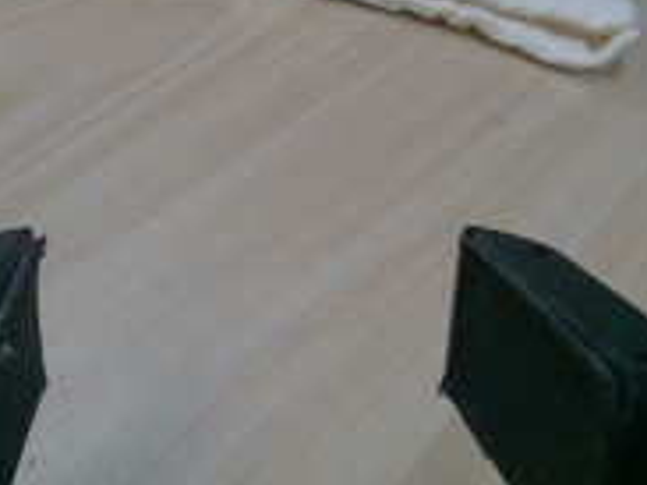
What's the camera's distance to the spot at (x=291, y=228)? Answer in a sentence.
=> The spot at (x=291, y=228) sits 20 cm from the camera.
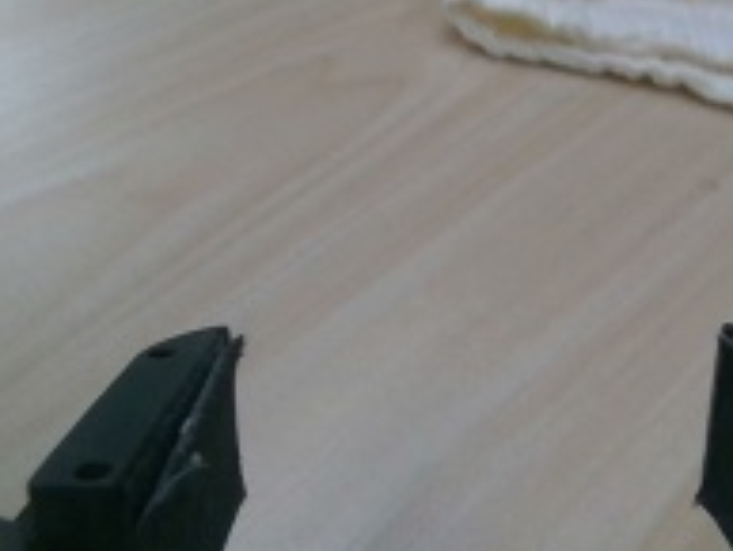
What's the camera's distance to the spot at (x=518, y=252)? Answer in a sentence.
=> The spot at (x=518, y=252) sits 21 cm from the camera.
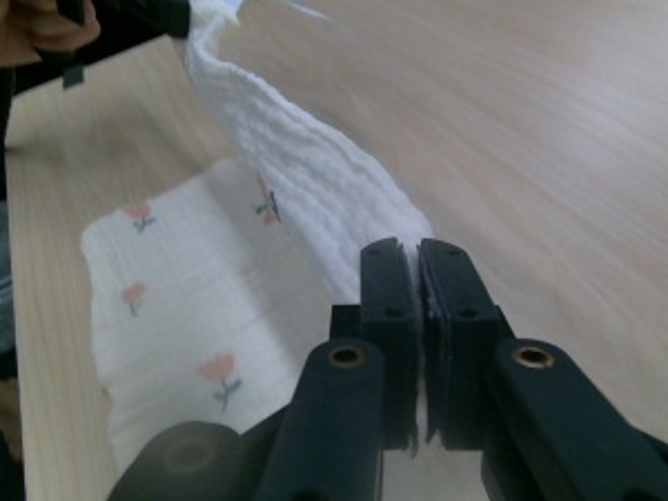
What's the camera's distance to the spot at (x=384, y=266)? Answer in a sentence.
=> The spot at (x=384, y=266) sits 9 cm from the camera.
